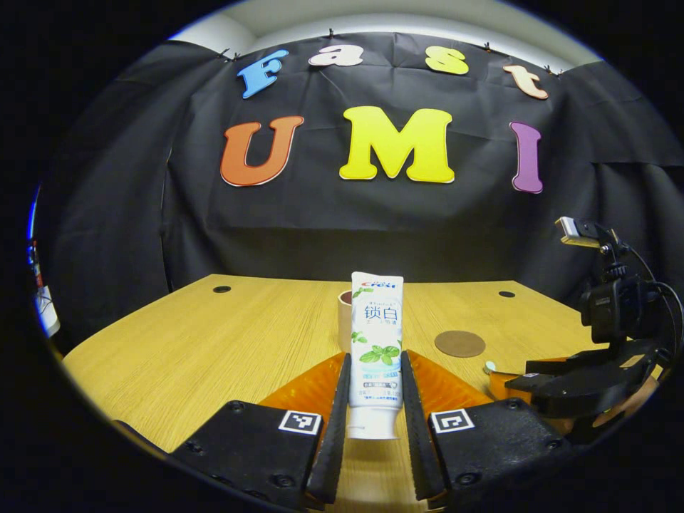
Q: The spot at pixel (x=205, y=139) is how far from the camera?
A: 64.0 centimetres
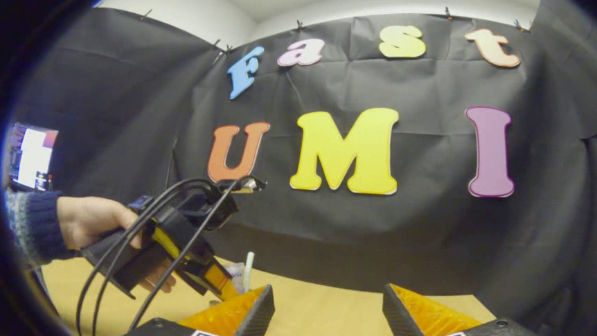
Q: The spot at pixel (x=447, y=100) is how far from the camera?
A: 58.1 centimetres
